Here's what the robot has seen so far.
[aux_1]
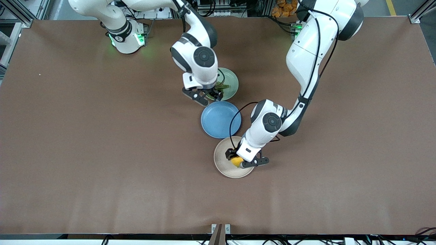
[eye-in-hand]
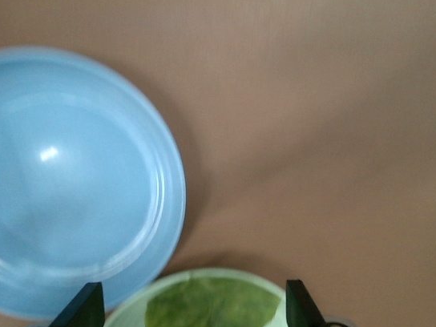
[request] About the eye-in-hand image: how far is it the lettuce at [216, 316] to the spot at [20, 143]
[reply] Approx. 8.3 in
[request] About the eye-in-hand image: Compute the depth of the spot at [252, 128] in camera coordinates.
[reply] Approx. 10.0 in
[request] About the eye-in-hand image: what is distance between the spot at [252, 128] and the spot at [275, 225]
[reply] Approx. 3.4 in
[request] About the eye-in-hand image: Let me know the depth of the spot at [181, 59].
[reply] Approx. 9.4 in
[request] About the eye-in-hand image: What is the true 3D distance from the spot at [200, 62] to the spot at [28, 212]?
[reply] Approx. 7.1 in
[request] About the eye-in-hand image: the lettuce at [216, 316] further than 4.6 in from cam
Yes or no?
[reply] Yes
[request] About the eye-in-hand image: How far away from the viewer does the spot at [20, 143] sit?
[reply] Approx. 9.2 in
